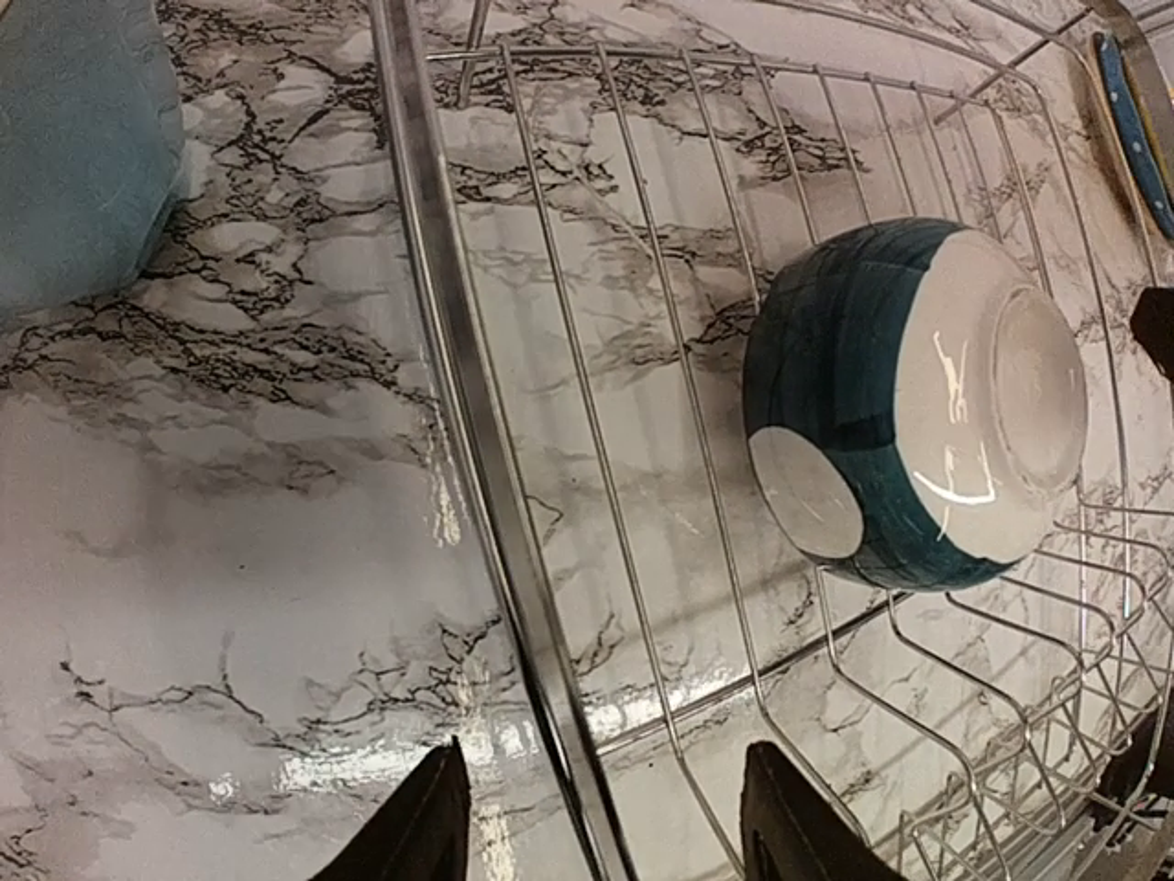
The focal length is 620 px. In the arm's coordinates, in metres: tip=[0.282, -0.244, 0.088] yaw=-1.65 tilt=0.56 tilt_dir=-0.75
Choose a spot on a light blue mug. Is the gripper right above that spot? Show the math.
Light blue mug: pixel (123, 169)
Spot straight below the gripper: (550, 706)
Offset right in the picture ≈ -0.090 m
Offset up in the picture ≈ 0.113 m
Picture right, in the arm's axes = (cos(yaw), sin(yaw)) = (cos(-1.65), sin(-1.65)) = (-0.079, -0.997)
Picture up, in the arm's axes = (-sin(yaw), cos(yaw)) = (0.997, -0.079)
Move = offset right × picture right + offset up × picture up = -0.090 × (-0.079, -0.997) + 0.113 × (0.997, -0.079) = (0.120, 0.081) m
Target = tip + move = (0.282, -0.244) + (0.120, 0.081) = (0.402, -0.163) m
Distance to move = √(0.120² + 0.081²) = 0.145 m
Lined up (within 0.02 m)? 0.145 ≥ 0.02, so no
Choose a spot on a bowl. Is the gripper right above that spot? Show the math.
Bowl: pixel (914, 404)
Spot straight below the gripper: (550, 706)
Offset right in the picture ≈ 0.078 m
Offset up in the picture ≈ 0.063 m
Picture right, in the arm's axes = (cos(yaw), sin(yaw)) = (cos(-1.65), sin(-1.65)) = (-0.079, -0.997)
Picture up, in the arm's axes = (-sin(yaw), cos(yaw)) = (0.997, -0.079)
Move = offset right × picture right + offset up × picture up = 0.078 × (-0.079, -0.997) + 0.063 × (0.997, -0.079) = (0.057, -0.083) m
Target = tip + move = (0.282, -0.244) + (0.057, -0.083) = (0.339, -0.327) m
Distance to move = √(0.057² + (-0.083)²) = 0.101 m
Lined up (within 0.02 m)? 0.101 ≥ 0.02, so no
